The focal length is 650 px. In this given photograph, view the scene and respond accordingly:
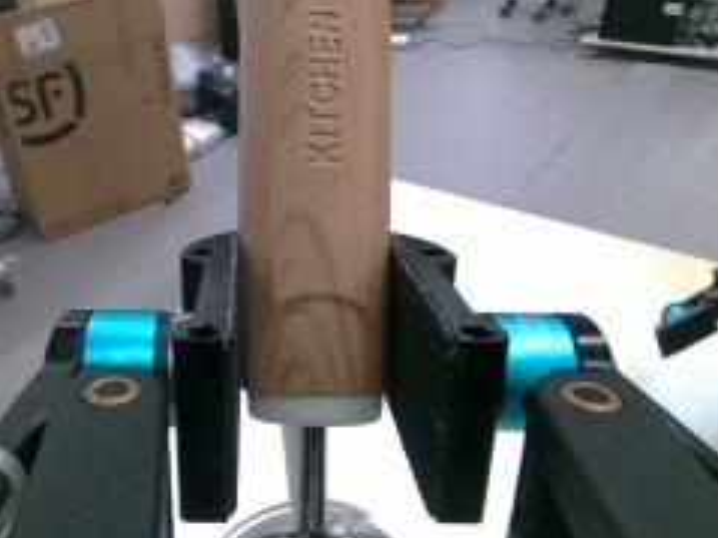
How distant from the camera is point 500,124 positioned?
2.524 meters

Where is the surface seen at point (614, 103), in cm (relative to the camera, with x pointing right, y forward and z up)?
(96.3, 268.7, 63.8)

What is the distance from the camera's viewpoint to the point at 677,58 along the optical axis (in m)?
3.069

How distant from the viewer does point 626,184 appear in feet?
7.030

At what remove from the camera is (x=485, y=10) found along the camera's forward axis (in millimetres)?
3845

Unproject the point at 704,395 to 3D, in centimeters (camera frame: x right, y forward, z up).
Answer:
(25.0, 52.9, -9.3)

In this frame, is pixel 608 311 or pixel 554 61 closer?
pixel 608 311

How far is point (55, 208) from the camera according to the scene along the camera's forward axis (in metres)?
1.806

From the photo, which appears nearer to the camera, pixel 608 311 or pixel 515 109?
pixel 608 311

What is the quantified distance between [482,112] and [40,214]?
1694 mm

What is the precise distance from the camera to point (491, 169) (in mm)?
2225

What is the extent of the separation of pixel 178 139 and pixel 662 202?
1453mm

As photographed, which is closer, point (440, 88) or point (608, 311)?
point (608, 311)

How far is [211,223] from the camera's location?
6.333ft

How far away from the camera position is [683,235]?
6.265 feet

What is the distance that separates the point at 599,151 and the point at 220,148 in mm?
1303

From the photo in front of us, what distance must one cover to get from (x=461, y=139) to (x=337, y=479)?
210.6cm

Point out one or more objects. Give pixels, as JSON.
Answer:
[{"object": "handle", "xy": [313, 124]}]
